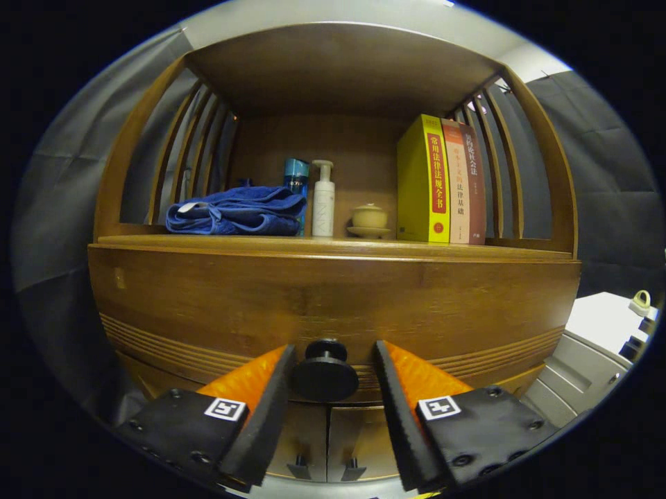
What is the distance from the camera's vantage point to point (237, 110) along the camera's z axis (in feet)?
1.516

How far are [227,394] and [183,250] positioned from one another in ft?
0.370

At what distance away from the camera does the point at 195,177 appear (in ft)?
1.180

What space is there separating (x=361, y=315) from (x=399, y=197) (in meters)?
0.449

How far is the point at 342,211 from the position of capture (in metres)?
0.536

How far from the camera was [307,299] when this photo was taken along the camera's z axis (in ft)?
0.448

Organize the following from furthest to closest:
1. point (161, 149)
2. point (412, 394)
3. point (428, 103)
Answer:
point (428, 103)
point (161, 149)
point (412, 394)

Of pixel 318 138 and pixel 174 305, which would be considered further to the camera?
pixel 318 138

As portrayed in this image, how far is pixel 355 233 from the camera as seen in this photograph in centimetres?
48.2

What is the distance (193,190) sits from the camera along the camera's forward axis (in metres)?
0.360

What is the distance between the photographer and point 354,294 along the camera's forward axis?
137 mm

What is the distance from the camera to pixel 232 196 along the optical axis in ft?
0.940

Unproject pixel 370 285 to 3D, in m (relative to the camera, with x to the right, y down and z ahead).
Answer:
(0.023, 0.026, 0.136)

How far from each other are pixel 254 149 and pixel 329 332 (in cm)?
57.5

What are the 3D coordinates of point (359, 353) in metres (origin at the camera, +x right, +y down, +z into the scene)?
(0.017, 0.080, 0.138)

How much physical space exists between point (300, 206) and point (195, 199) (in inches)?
6.70

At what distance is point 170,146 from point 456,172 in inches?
19.62

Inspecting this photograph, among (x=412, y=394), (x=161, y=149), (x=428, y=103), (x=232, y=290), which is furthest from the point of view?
(x=428, y=103)

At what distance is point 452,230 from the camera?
1.166ft

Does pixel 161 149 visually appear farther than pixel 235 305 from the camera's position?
Yes

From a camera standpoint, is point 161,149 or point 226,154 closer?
point 161,149

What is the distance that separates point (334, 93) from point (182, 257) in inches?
21.29

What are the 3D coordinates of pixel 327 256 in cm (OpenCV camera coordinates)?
(-0.4, 0.5, 13.6)
